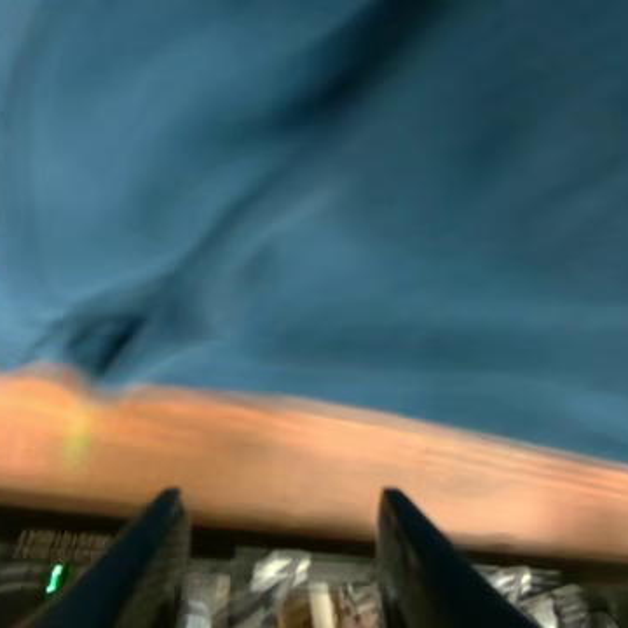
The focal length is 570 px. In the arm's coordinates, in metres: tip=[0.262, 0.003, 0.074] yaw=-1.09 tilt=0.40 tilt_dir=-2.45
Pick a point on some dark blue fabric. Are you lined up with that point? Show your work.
Dark blue fabric: pixel (466, 215)
Spot straight below the gripper: (256, 190)
Gap right in the image ~ 0.062 m
Gap up in the image ~ -0.013 m
Image right, in the arm's axes = (cos(yaw), sin(yaw)) = (cos(-1.09), sin(-1.09)) = (0.462, -0.887)
Image up, in the arm's axes = (-sin(yaw), cos(yaw)) = (0.887, 0.462)
Move = gap right * image right + gap up * image up = 0.062 * (0.462, -0.887) + (-0.013) * (0.887, 0.462) = (0.017, -0.061) m
Goal = tip + move = (0.262, 0.003) + (0.017, -0.061) = (0.279, -0.058) m
Length of the move = sqrt(0.017**2 + (-0.061)**2) = 0.063 m
Lined up (within 0.02 m)? 0.063 >= 0.02, so no
